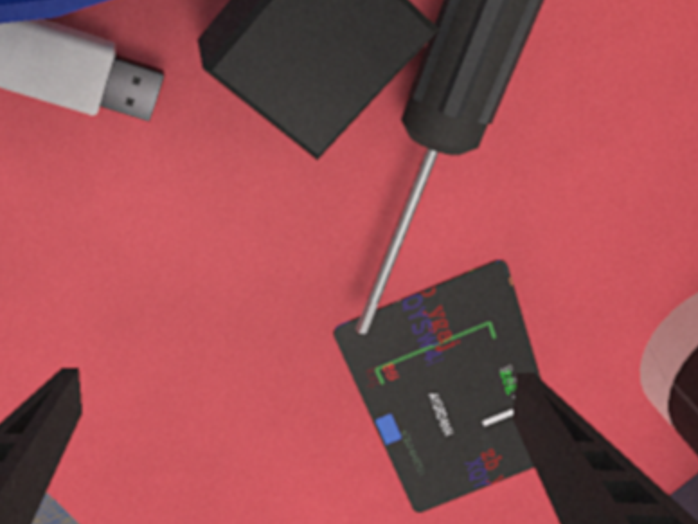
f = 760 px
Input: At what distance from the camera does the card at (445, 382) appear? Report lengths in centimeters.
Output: 23.9 cm.
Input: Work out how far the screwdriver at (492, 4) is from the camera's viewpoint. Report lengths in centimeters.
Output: 16.0 cm.
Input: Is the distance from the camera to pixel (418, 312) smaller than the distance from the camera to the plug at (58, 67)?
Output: No.
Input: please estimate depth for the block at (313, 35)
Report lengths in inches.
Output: 5.8 in.
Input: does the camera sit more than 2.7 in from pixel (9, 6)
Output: Yes.
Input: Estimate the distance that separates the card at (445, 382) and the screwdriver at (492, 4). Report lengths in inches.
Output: 4.8 in.
